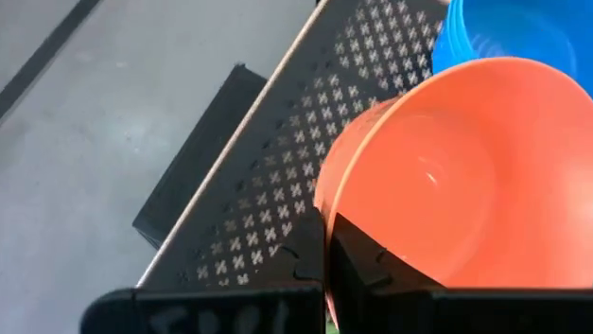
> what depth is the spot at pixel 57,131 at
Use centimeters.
That's 125.6 cm.
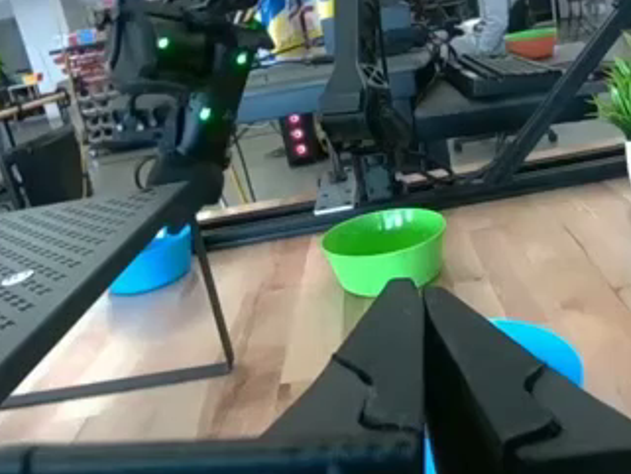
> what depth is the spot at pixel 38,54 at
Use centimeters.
That's 446.0 cm.
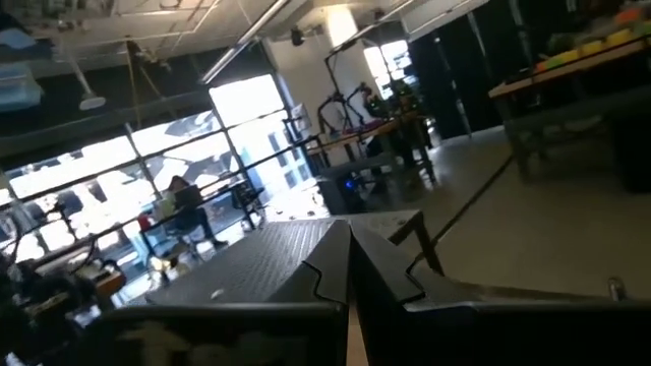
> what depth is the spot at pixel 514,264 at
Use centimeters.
That's 196.0 cm.
